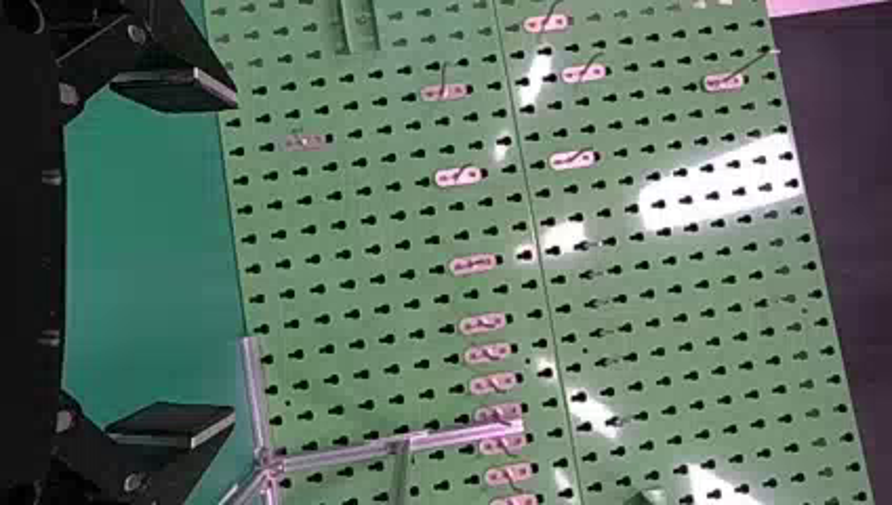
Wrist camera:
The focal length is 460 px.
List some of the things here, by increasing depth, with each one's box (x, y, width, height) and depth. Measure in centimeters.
metal rod frame: [221, 337, 303, 168], 68.8 cm
green pegboard: [208, 0, 663, 505], 76.7 cm

